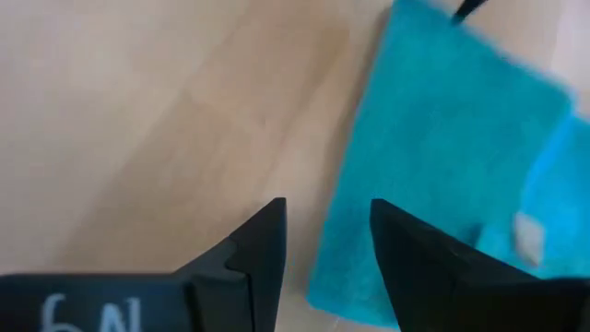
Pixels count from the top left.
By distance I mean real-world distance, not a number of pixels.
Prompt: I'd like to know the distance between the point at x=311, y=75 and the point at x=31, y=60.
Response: 10.9 centimeters.

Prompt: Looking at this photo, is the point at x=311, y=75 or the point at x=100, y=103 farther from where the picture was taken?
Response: The point at x=311, y=75.

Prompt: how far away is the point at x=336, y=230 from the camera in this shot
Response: 13.3 centimeters.

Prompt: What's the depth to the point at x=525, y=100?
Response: 17.5 centimeters.

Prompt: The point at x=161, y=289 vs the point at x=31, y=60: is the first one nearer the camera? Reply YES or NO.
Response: YES.

